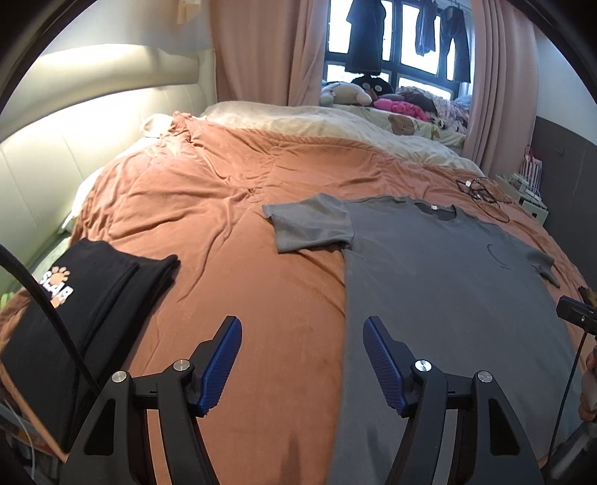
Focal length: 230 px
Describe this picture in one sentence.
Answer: A two-jawed gripper is in front of a bed with an orange cover, on which a grey T-shirt is spread out beside a folded black garment, with pink curtains and a window behind.
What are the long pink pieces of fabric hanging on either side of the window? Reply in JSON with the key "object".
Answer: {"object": "curtains"}
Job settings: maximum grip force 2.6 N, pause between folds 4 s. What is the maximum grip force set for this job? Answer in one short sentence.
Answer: The maximum grip force is 2.6 N.
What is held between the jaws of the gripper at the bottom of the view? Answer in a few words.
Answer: Nothing, the jaws are empty
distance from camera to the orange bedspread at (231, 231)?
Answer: 42.7 centimeters
